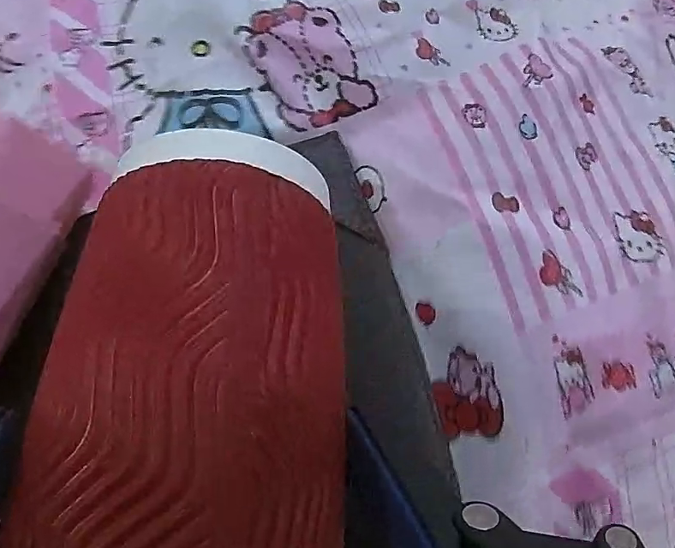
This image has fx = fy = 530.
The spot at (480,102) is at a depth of 19.4 cm.
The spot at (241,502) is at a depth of 8.2 cm.
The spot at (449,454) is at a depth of 16.8 cm.
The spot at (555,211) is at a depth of 18.0 cm.
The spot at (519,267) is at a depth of 17.7 cm.
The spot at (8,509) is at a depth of 7.7 cm.
